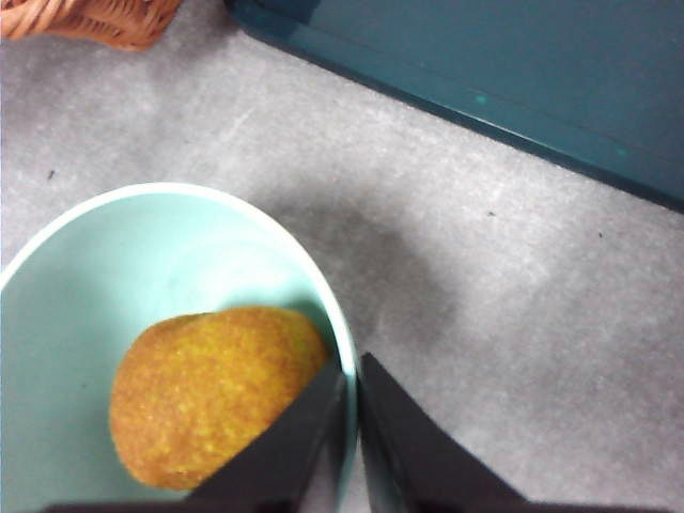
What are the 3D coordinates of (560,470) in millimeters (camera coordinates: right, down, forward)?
(63, 65, 146)

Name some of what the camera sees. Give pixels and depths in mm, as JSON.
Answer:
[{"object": "dark teal plate", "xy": [502, 63], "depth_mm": 173}]

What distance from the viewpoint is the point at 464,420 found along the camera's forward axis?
0.511 feet

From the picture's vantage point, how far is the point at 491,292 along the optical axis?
16.1cm

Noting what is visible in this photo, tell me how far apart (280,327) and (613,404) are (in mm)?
102

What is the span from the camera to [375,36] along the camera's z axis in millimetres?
189

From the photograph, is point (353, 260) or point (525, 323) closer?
point (525, 323)

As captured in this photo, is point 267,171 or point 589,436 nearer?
point 589,436

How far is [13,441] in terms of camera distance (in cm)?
14.2

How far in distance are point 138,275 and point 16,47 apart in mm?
177

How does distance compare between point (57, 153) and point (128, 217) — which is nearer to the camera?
point (128, 217)

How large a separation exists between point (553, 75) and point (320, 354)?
12.3 centimetres

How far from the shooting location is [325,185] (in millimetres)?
186

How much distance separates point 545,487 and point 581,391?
31 mm

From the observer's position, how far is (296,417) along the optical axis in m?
0.09

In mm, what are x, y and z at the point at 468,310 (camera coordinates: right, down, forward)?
(40, 19, 162)

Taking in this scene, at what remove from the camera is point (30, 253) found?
0.14m

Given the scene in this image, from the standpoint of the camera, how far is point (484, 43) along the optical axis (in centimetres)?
17.6
